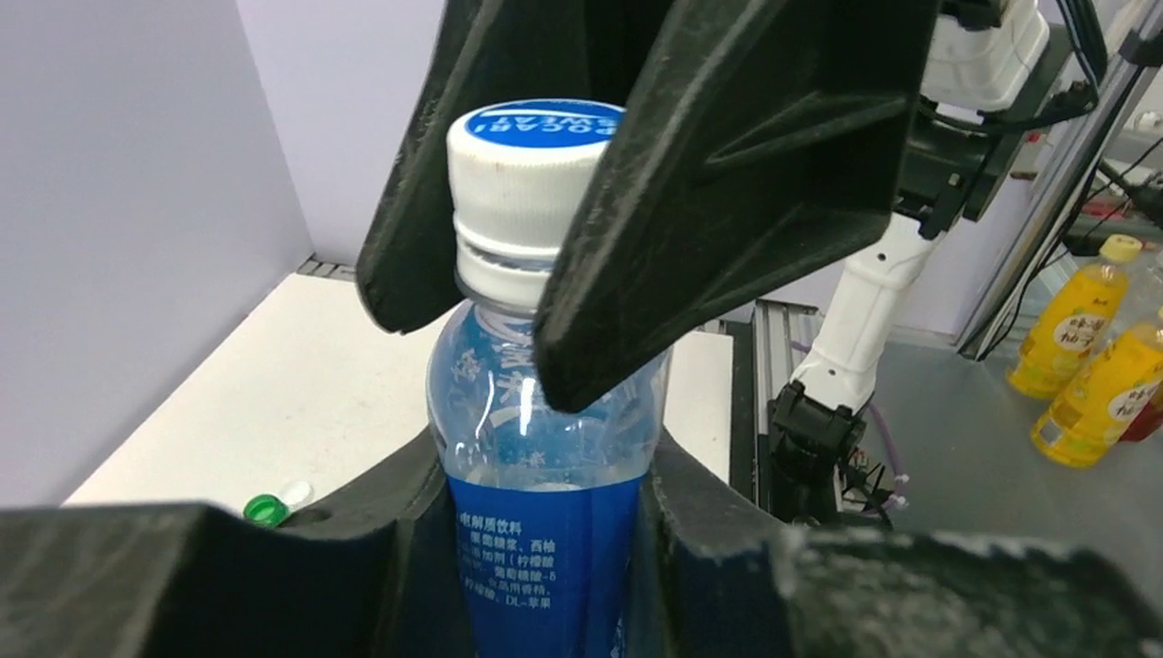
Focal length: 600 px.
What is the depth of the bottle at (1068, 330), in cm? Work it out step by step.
Real span ~ 21.6 cm
Edges: (1024, 393), (1132, 239)
Span in pixels = sqrt((1132 - 1024)**2 + (393 - 239)**2) = 188 px
Depth = focal length * real span / span in pixels = 600 * 21.6 / 188 = 68.9 cm
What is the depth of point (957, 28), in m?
0.28
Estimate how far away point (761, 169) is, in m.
0.09
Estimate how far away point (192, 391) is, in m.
0.75
